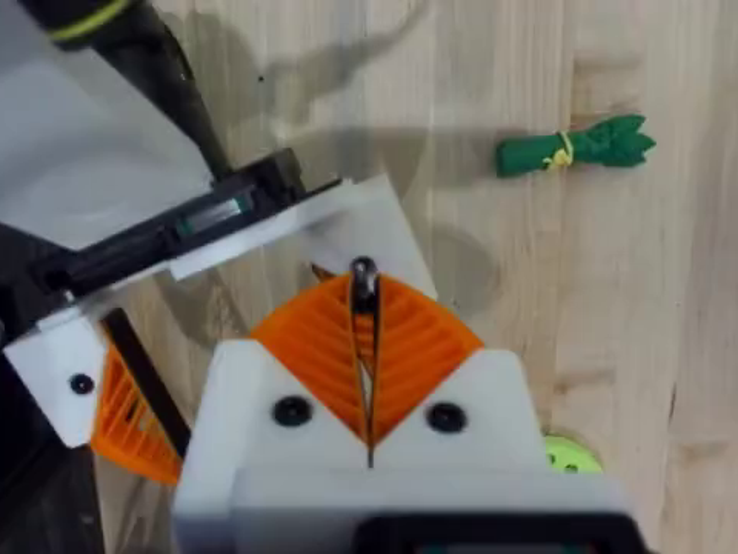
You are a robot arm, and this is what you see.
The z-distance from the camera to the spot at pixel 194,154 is 195 millimeters.
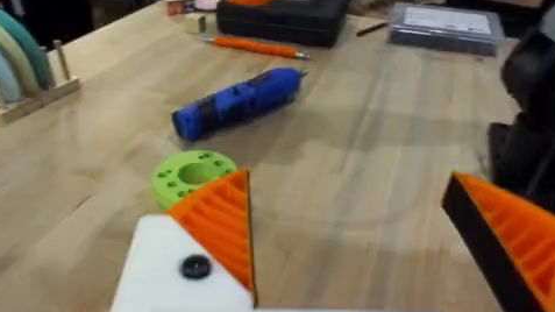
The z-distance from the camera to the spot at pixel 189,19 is 816 millimeters.
